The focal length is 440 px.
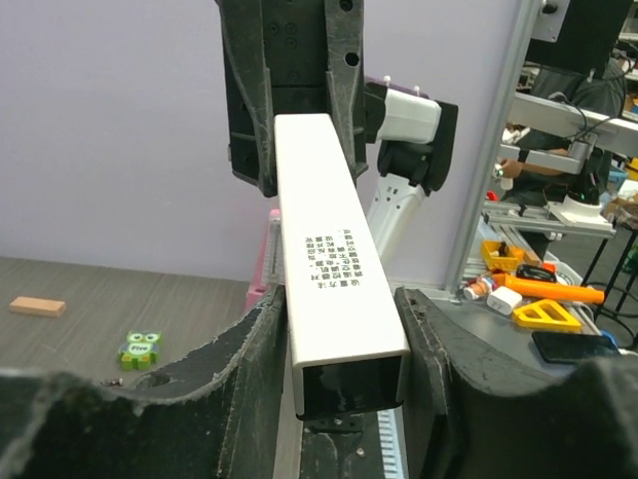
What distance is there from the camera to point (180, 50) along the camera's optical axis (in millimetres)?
772

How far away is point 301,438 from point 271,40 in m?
0.500

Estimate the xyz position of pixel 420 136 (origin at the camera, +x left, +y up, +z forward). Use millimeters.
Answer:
(-132, 133, 562)

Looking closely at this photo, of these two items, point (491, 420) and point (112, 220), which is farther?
point (112, 220)

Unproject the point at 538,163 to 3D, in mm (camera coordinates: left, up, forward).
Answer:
(-469, 162, 907)

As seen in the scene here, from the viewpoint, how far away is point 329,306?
0.385ft

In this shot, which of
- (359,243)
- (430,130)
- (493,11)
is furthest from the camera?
(493,11)

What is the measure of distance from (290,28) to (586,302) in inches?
38.44

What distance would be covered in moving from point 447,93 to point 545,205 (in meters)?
0.867

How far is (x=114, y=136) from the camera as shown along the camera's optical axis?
0.839m

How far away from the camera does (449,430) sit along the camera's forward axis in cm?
6.8

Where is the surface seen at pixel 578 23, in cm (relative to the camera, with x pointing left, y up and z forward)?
(-50.3, 42.0, 81.2)

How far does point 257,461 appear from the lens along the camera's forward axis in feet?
0.287

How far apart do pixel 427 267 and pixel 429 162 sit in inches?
15.44

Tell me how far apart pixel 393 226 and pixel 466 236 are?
352mm

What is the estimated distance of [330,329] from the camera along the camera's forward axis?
0.364 feet

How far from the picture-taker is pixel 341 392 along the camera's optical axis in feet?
0.367

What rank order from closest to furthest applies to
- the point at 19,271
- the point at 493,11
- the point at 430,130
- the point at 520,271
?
the point at 430,130
the point at 493,11
the point at 19,271
the point at 520,271

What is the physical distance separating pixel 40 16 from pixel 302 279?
2.821ft

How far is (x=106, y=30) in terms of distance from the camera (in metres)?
0.763

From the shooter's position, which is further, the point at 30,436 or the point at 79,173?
the point at 79,173

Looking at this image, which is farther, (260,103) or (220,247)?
(220,247)

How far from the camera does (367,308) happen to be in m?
0.116
